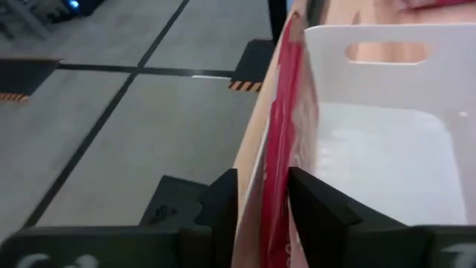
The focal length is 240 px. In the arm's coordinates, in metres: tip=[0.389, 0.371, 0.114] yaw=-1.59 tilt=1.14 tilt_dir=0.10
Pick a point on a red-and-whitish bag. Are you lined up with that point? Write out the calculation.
Red-and-whitish bag: at (293, 116)
Where the gripper would land if it went straight down: (262, 178)
Offset right in the picture ≈ 0.019 m
Offset up in the picture ≈ 0.024 m
Picture right, in the arm's axes = (cos(yaw), sin(yaw)) = (cos(-1.59), sin(-1.59)) = (-0.019, -1.000)
Picture up, in the arm's axes = (-sin(yaw), cos(yaw)) = (1.000, -0.019)
Move = offset right × picture right + offset up × picture up = 0.019 × (-0.019, -1.000) + 0.024 × (1.000, -0.019) = (0.024, -0.019) m
New position = tip + move = (0.389, 0.371) + (0.024, -0.019) = (0.413, 0.352) m
Length of the move = √(0.024² + (-0.019)²) = 0.031 m
Lined up (within 0.02 m)? 0.031 ≥ 0.02, so no
